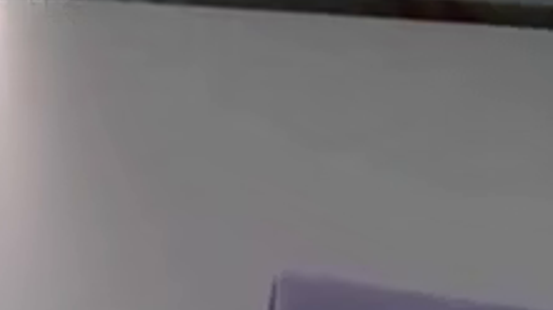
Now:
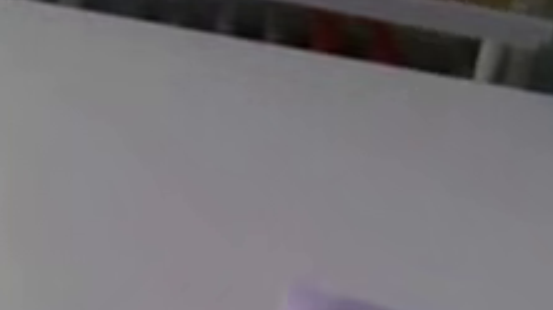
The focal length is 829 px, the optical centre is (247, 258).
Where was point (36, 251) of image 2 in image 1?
[50, 172]
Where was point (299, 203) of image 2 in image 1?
[276, 131]
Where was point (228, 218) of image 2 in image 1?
[212, 144]
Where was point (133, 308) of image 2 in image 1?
[115, 205]
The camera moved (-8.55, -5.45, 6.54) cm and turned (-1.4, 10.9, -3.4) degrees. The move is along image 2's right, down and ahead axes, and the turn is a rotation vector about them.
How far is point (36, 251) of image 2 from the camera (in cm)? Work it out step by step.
In image 1: (50, 172)
Lens distortion: small
Corrected for the turn = (50, 172) rotated by (1.4, -10.9, 3.4) degrees = (-121, 128)
Shift in x = -121 - 36 = -157 px
Pixels from centre = -121 - 247 = -368 px
Depth = (focal length * move right - pixels from centre * move ahead) / shift = (829 * (-8.55) - (-368) * 6.54) / (-157) = (-7087.95 - (-2406.72)) / (-157) = -4681.23 / (-157) = 29.8 cm
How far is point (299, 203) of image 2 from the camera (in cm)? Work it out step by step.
In image 1: (276, 131)
Lens distortion: small
Corrected for the turn = (276, 131) rotated by (1.4, -10.9, 3.4) degrees = (125, 106)
Shift in x = 125 - 299 = -174 px
Pixels from centre = 125 - 247 = -122 px
Depth = (focal length * move right - pixels from centre * move ahead) / shift = (829 * (-8.55) - (-122) * 6.54) / (-174) = (-7087.95 - (-797.88)) / (-174) = -6290.07 / (-174) = 36.1 cm
